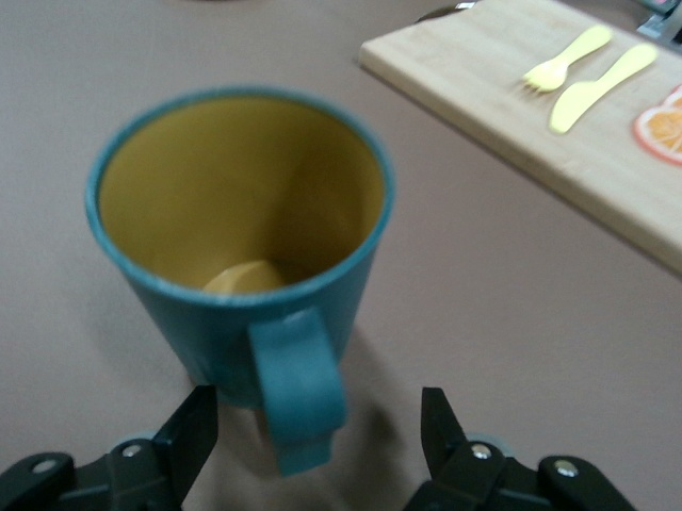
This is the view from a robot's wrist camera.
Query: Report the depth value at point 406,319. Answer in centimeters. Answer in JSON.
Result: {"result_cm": 20.3}
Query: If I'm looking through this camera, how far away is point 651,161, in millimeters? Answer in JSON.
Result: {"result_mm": 272}
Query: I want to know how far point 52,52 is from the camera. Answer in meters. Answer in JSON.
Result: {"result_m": 0.310}
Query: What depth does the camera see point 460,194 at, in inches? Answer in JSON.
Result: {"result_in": 10.2}
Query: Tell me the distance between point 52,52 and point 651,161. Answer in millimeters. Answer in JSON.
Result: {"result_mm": 436}
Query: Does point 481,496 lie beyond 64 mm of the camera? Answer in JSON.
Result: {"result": true}
